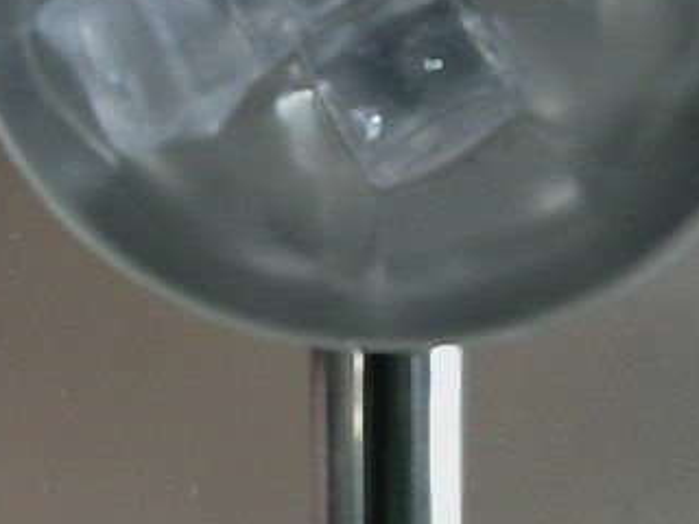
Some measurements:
- Is distance camera to the spot at (603, 14) smaller than 3.1 inches?
- no
- From the camera's point of view, is the spot at (472, 470) more than 8.2 inches away?
- yes
- What's the spatial distance between the spot at (603, 14) and the spot at (472, 470)? Answer in inches. Round it. Say it as you would aloud.
- twelve inches
- Quick one: depth of the spot at (125, 415)? Answer in inches. Round it. Say it as you would aloud.
- fifteen inches
- camera to the spot at (287, 90) distance pls
Answer in inches. Round it. Say it as you would aloud.
- five inches
- how far away is the spot at (173, 136) from the camera in this shot
Answer in inches. Round it. Say it as you would aloud.
- five inches
- Depth to the spot at (486, 284), please. Answer in inches. Round it. Say it as you would aloud.
- five inches
- Looking at this photo, what's the depth of the spot at (119, 112)? Answer in inches. Round it. Say it as you would aloud.
- five inches
